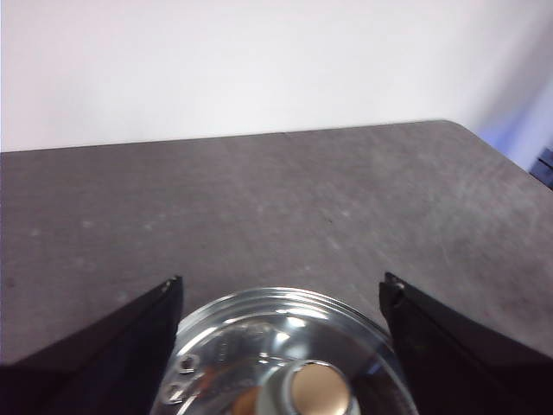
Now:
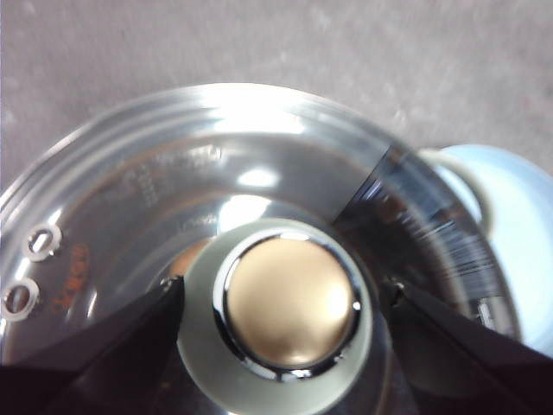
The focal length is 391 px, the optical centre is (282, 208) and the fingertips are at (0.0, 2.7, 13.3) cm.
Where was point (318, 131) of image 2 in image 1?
[334, 319]
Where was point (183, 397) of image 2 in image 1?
out of view
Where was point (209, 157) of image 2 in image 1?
[264, 330]
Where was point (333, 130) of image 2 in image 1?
[344, 319]
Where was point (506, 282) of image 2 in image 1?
out of view
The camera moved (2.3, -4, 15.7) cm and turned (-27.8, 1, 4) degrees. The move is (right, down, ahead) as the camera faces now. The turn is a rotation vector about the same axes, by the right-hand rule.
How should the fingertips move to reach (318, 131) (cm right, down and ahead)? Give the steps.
Match in image 1: (334, 319)
Lens distortion: small
Corrected for the turn = (334, 319) rotated by (27.8, -1, -4) degrees = (327, 122)
Shift in x = 327 − 318 = 9 px, too small to triangulate
Estimated depth ≈ 21.7 cm
Right of the camera = (x − centre x) × depth ÷ focal length = (318 − 282) × 21.7 ÷ 391 = 2.0 cm
Down from the camera = (y − centre y) × depth ÷ focal length = (131 − 208) × 21.7 ÷ 391 = -4.3 cm
From the fingertips = (right, down, depth) − fingertips = (2.0, -4.3, 21.7) − (0.0, 2.7, 13.3) = (2.0, -7.0, 8.4) cm
Between the fingers? no
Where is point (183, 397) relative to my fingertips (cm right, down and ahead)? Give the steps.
Match in image 1: out of view, so can't triangulate
Estimated depth ≈ 15.7 cm
Right of the camera = (x − centre x) × depth ÷ focal length = (183 − 282) × 15.7 ÷ 391 = -4.0 cm
Down from the camera = (y − centre y) × depth ÷ focal length = (397 − 208) × 15.7 ÷ 391 = 7.6 cm
From the fingertips = (right, down, depth) − fingertips = (-4.0, 7.6, 15.7) − (0.0, 2.7, 13.3) = (-4.0, 4.9, 2.4) cm
Between the fingers? no
